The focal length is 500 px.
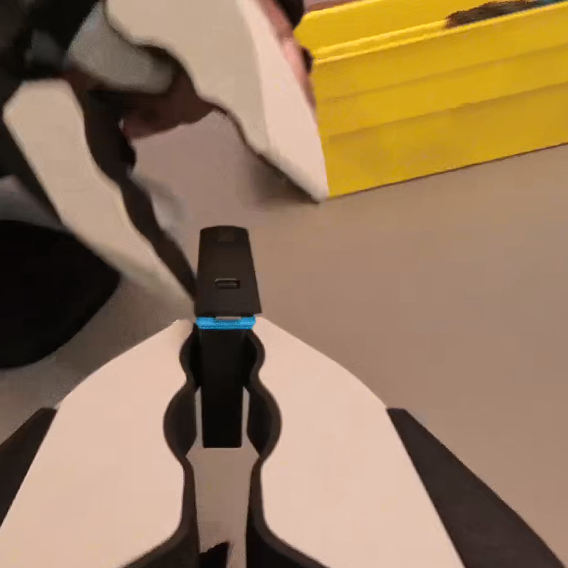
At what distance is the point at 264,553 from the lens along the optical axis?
0.216ft

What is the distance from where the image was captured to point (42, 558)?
6.0 cm

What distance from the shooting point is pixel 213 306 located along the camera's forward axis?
0.11 meters

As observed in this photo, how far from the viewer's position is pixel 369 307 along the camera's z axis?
311mm

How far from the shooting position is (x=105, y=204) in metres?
0.16

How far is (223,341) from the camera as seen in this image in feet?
0.35

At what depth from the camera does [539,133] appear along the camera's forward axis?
1.382 ft

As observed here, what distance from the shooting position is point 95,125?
0.17 metres

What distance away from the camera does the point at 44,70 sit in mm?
170
